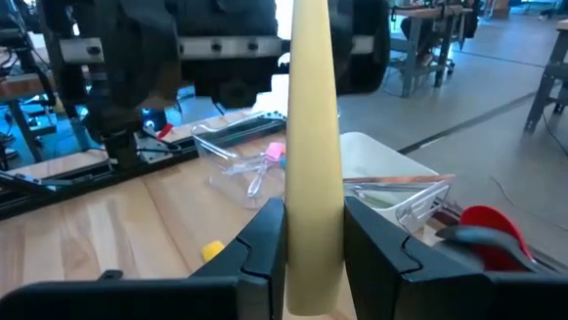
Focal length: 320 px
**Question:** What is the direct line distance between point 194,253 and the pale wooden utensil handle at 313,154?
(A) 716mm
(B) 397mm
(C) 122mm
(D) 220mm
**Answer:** B

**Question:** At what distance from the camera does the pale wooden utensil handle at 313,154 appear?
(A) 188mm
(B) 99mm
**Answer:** B

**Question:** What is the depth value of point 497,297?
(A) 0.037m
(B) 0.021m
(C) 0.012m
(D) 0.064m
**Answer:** A

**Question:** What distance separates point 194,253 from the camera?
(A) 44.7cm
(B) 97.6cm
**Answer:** A

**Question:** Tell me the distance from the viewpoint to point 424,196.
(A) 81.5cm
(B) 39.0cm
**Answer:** B

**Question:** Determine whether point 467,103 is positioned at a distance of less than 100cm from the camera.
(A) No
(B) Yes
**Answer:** A

